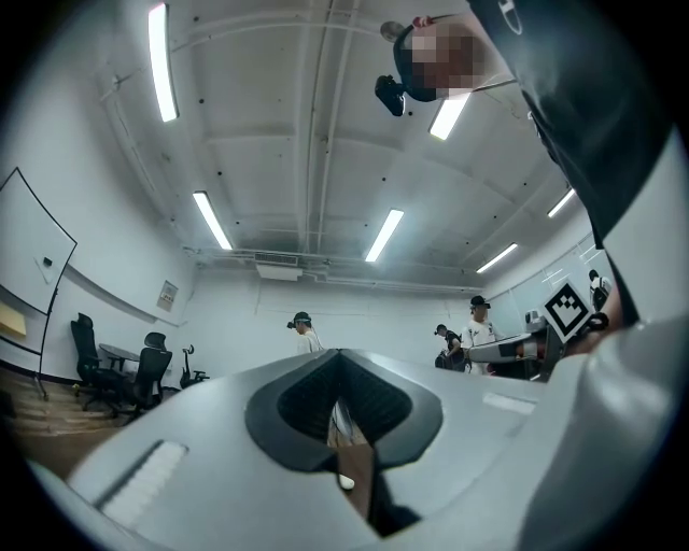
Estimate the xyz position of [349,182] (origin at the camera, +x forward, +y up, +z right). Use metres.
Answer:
(2.439, 1.459, 0.144)

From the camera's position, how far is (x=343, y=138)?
1.824 m

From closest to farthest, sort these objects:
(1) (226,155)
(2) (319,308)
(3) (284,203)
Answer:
(1) (226,155), (3) (284,203), (2) (319,308)

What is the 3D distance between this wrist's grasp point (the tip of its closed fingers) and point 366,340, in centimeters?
378.5

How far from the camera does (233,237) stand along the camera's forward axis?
327.4cm

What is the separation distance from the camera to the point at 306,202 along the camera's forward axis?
8.193ft

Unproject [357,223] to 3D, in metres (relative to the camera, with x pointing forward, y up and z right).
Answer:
(3.231, 0.998, 0.357)

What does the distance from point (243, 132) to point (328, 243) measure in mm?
2694

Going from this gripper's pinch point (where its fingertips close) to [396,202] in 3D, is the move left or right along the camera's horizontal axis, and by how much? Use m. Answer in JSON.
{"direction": "right", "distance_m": 1.038}

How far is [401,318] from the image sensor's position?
3.915 m

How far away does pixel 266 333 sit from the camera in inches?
126.87

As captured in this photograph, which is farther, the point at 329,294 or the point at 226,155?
the point at 329,294

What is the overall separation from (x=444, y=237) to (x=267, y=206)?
4038 millimetres

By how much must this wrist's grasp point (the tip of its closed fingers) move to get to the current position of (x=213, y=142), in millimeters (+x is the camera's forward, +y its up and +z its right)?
(1348, 1769, -1685)

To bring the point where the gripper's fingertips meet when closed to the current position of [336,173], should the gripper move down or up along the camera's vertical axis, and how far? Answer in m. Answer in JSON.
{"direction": "up", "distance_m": 1.584}

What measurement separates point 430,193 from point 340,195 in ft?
5.394

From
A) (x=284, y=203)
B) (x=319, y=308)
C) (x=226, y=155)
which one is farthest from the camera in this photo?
(x=319, y=308)

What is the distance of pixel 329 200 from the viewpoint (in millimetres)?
2738

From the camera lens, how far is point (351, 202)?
2.791 metres

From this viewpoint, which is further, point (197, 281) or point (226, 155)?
point (197, 281)

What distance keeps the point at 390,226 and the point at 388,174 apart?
0.923 metres

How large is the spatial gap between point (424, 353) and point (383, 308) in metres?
1.580

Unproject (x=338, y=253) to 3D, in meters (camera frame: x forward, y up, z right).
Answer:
(4.102, 0.471, -0.051)

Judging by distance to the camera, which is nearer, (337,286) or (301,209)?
(301,209)

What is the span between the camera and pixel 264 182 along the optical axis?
2.268m

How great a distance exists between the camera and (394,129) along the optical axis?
5.571 feet

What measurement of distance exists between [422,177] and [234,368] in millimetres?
5096
